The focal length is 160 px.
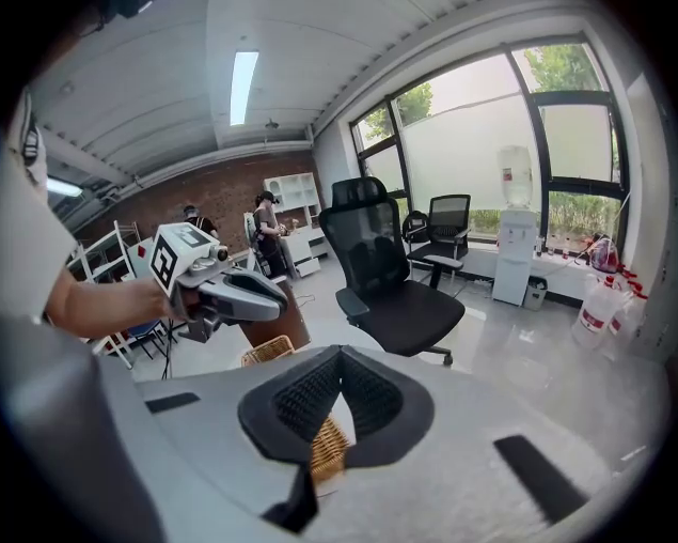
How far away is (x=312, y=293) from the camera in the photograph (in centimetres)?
232.8

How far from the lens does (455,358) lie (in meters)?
0.896

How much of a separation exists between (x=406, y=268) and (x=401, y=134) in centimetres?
218.5

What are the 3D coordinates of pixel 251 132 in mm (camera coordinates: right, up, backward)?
(-1668, 2624, -2228)

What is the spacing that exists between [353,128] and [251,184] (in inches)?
89.81

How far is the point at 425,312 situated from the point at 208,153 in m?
3.670

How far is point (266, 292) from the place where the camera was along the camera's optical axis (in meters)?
0.212

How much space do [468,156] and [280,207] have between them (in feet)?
10.352

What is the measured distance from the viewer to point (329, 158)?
9.570 ft

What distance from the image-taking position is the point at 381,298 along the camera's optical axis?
3.171 ft

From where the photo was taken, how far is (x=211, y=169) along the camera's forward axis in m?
2.301

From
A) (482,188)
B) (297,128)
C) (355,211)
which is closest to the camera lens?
(355,211)

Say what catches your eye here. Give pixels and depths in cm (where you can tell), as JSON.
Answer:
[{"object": "black office chair", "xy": [389, 269], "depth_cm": 100.2}, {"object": "wicker box", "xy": [324, 452]}]

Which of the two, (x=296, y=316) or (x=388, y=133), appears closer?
(x=296, y=316)

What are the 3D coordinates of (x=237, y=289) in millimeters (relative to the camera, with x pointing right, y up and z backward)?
(-119, -21, -170)

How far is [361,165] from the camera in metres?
2.701

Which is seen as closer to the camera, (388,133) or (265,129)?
(388,133)

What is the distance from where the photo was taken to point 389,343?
2.134 feet
